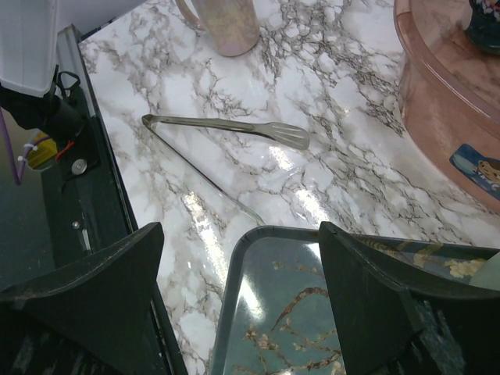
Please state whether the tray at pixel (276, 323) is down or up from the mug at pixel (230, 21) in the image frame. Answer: down
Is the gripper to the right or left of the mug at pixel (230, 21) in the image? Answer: right
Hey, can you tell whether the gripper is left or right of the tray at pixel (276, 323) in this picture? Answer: left
